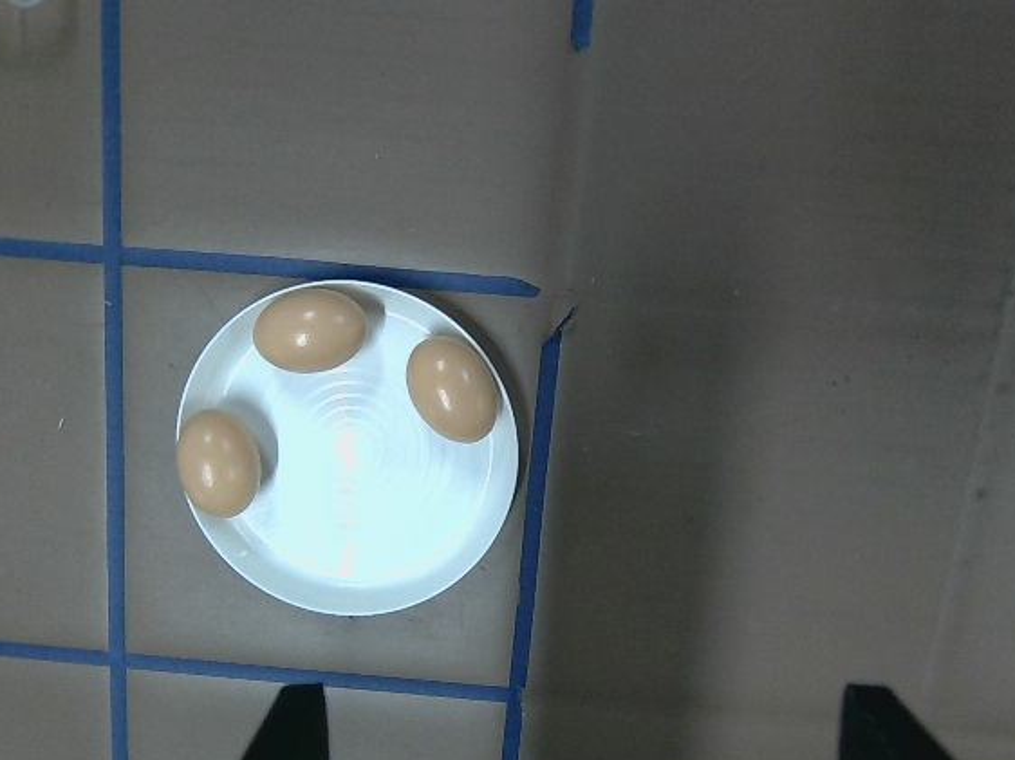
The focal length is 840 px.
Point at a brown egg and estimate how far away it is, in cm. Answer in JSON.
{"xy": [307, 329], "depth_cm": 41.4}
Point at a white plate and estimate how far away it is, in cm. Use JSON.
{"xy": [372, 513], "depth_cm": 46.4}
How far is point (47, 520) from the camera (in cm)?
47.8
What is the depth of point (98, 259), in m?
0.446
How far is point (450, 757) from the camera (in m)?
0.498
